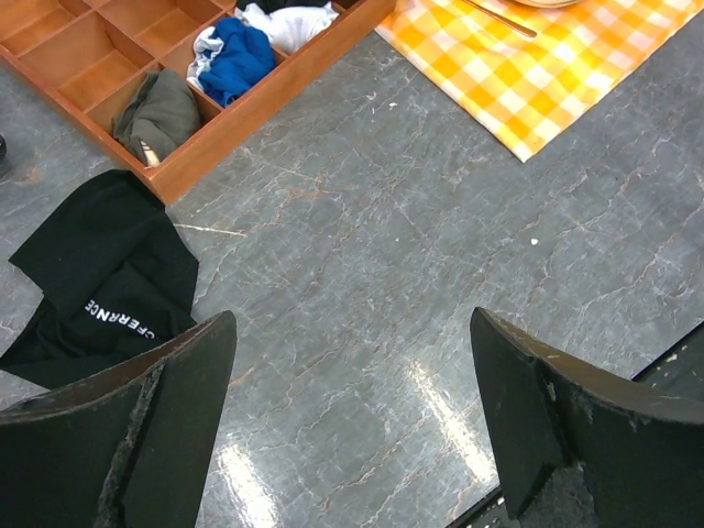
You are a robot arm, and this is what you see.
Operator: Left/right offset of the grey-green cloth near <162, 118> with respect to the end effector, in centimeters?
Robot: Left 16.7 cm
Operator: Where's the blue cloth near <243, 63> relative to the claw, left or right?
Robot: Left
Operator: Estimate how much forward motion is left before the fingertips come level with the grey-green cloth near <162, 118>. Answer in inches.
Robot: 10.0 in
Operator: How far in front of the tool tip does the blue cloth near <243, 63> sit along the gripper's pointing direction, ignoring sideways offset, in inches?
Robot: 12.3 in
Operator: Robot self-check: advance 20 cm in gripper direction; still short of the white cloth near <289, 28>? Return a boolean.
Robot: True
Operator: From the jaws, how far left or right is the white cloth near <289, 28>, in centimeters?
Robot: Left 6.4 cm
